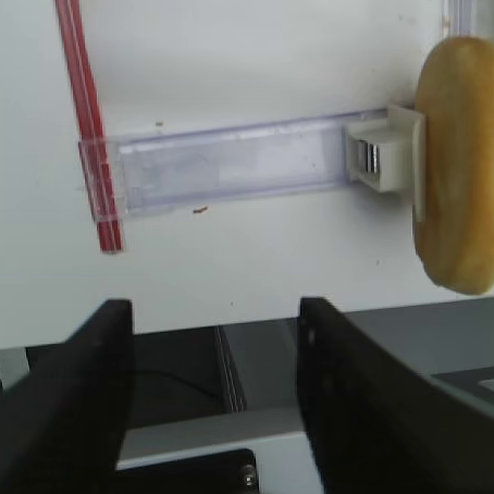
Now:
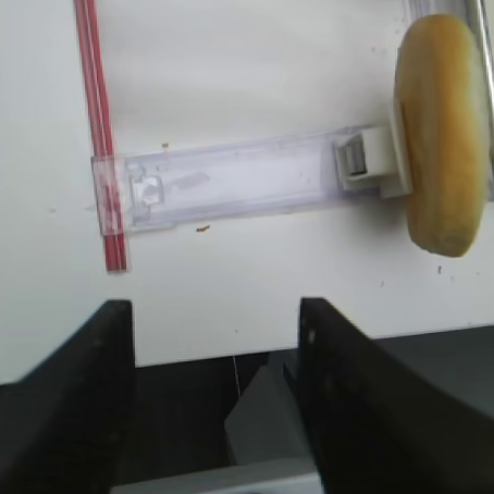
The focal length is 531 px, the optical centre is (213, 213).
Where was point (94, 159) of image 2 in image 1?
[81, 142]
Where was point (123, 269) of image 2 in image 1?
[118, 249]
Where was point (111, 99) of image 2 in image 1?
[97, 72]
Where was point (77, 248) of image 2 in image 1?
[70, 232]
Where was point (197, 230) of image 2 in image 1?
[194, 211]
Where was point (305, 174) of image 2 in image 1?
[310, 158]
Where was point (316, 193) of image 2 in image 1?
[321, 178]
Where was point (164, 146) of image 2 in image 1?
[159, 125]
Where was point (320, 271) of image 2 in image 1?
[318, 253]
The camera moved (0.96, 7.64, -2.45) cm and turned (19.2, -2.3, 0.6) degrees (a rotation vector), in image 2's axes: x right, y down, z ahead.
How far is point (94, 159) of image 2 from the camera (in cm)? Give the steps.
Same point in image 1: (81, 142)
Lens distortion: small
With the camera's turn undone = (81, 142) rotated by (-19.2, 2.3, -0.6) degrees = (102, 323)
Parallax in y = 323 − 159 = 164 px
Pixels from centre = 323 − 213 = 110 px
Depth = (focal length × move down − pixels from centre × move ahead) ÷ parallax = (531 × 7.64 − 110 × (-2.45)) ÷ 164 = (4056.84 − (-269.5)) ÷ 164 = 4326.34 ÷ 164 = 26.4 cm
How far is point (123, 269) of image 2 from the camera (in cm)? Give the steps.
Same point in image 1: (118, 249)
Lens distortion: small
With the camera's turn undone = (118, 249) rotated by (-19.2, 2.3, -0.6) degrees = (134, 439)
Parallax in y = 439 − 269 = 170 px
Pixels from centre = 439 − 213 = 226 px
Depth = (focal length × move down − pixels from centre × move ahead) ÷ parallax = (531 × 7.64 − 226 × (-2.45)) ÷ 170 = (4056.84 − (-553.7)) ÷ 170 = 4610.54 ÷ 170 = 27.1 cm
